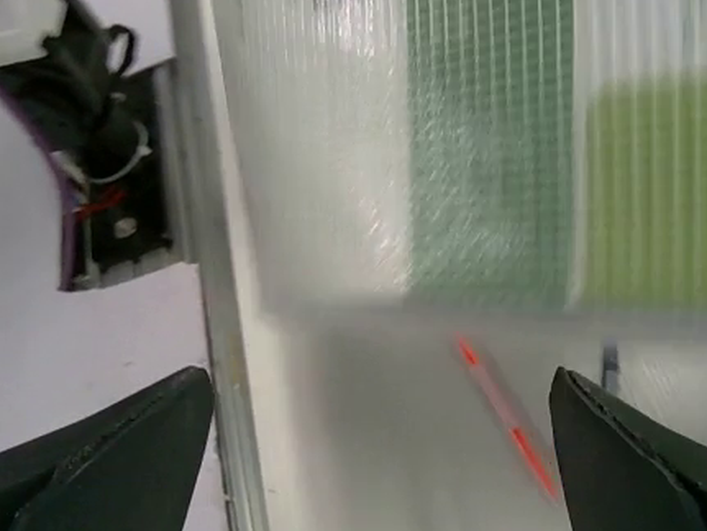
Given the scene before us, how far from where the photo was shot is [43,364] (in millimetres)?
515

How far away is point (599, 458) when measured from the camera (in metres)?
0.110

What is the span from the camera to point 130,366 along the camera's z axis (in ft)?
1.601

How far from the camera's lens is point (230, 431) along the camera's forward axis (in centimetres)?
44.0

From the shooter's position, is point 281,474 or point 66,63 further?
point 66,63

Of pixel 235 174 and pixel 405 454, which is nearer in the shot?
pixel 405 454

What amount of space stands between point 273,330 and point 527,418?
0.193 m

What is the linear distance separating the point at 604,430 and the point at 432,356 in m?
0.319

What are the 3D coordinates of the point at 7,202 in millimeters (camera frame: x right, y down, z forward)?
(-315, -56, 618)

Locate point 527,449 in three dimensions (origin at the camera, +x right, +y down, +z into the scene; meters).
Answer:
(0.105, 0.112, 0.375)

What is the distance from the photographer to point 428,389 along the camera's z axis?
1.356 feet

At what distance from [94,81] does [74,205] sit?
0.386 ft

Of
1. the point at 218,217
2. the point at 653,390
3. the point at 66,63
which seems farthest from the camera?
the point at 218,217

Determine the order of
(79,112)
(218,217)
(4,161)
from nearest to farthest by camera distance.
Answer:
(79,112)
(218,217)
(4,161)

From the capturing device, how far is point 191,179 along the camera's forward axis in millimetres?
565

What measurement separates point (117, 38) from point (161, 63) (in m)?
0.068

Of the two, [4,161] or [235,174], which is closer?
[235,174]

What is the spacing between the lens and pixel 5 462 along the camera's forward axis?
91 mm

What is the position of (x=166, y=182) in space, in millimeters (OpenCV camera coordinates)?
(-157, -69, 564)

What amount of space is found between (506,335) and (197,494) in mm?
229

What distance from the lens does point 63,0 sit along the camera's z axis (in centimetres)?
47.3

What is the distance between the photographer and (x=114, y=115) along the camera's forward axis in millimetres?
534

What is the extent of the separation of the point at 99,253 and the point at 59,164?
0.246 feet
